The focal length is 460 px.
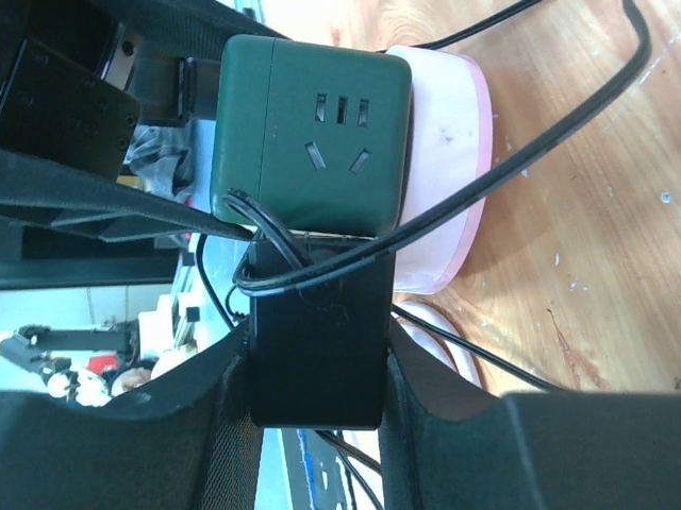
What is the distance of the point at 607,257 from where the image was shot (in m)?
0.143

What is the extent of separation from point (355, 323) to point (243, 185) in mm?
53

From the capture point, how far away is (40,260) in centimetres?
397.3

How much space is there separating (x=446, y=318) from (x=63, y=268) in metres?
4.480

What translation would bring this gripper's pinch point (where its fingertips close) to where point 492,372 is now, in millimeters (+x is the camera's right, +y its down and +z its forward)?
(68, 30, 40)

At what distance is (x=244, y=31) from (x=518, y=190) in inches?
4.48

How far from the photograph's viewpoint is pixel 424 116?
0.465 ft

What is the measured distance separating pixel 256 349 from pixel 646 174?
120 millimetres

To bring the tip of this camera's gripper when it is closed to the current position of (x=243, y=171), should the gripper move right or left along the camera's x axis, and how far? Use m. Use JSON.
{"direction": "left", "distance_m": 0.022}

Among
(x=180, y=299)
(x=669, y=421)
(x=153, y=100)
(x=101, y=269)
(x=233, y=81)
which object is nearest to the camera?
(x=669, y=421)

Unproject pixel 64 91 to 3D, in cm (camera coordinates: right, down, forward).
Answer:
(-10.1, -6.0, 16.7)

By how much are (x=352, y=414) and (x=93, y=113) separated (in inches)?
7.38

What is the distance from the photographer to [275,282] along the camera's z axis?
0.100 metres

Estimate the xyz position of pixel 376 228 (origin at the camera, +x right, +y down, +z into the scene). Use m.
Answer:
(0.011, -0.008, 0.138)

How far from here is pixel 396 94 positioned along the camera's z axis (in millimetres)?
133

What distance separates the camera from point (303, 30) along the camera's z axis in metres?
0.371

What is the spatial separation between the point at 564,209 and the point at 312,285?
104 millimetres

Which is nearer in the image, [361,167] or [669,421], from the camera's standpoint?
[669,421]

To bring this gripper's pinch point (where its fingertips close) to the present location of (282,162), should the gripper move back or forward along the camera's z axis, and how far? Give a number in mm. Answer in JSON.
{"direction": "back", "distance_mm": 20}

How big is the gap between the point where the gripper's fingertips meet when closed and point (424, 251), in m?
0.040

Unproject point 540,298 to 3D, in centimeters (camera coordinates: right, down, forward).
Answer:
(7.3, 1.6, 16.7)

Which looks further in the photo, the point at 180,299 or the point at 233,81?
the point at 180,299

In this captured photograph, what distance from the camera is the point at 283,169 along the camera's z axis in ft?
0.424

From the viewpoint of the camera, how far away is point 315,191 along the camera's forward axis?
0.430 ft

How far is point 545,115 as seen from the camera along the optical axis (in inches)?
6.42

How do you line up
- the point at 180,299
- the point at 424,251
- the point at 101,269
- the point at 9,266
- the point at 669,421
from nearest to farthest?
1. the point at 669,421
2. the point at 424,251
3. the point at 180,299
4. the point at 9,266
5. the point at 101,269

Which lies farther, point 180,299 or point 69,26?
point 180,299
